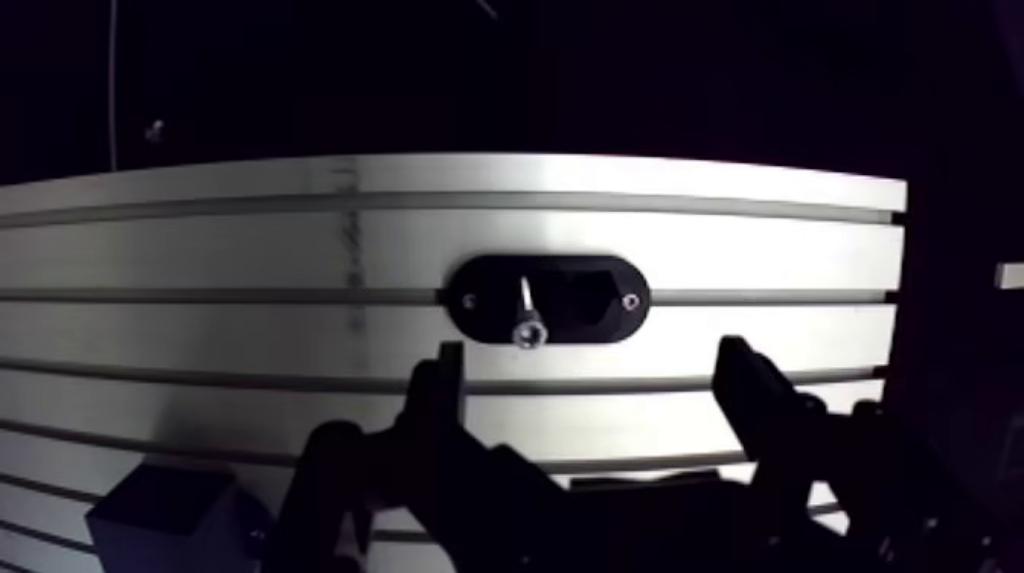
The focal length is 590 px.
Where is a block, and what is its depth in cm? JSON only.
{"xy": [160, 509], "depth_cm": 27.7}
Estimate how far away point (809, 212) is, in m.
0.301
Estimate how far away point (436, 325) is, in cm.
30.6
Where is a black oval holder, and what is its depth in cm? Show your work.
Position in the image: (587, 290)
Opposite edges: (439, 299), (651, 302)
Size in the image = sqrt((651 - 439)^2 + (302 - 299)^2) = 212 px
Actual size ≈ 10.9 cm
Depth = focal length * actual size / size in the image = 590 * 10.9 / 212 = 30.3 cm
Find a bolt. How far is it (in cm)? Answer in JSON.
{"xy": [526, 313], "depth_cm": 25.7}
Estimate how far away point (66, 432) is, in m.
0.325
